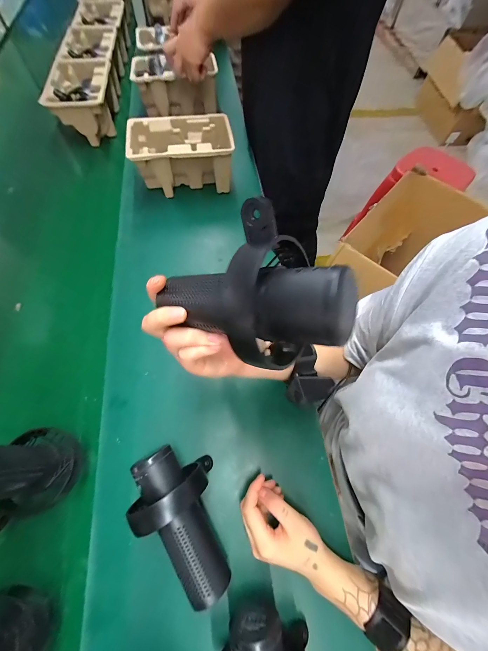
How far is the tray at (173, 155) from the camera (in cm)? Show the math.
Edge pixels: (125, 148), (234, 148)
True size ≈ 25.6 cm
Apparent size = 234 - 125 = 109 px
Focal length ≈ 260 px
Distance = focal length × true size / apparent size = 260 × 25.6 / 109 = 61.1 cm
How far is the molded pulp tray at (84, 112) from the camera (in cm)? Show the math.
Edge pixels: (92, 60), (92, 146)
True size ≈ 23.4 cm
Apparent size = 146 - 60 = 86 px
Distance = focal length × true size / apparent size = 260 × 23.4 / 86 = 70.7 cm
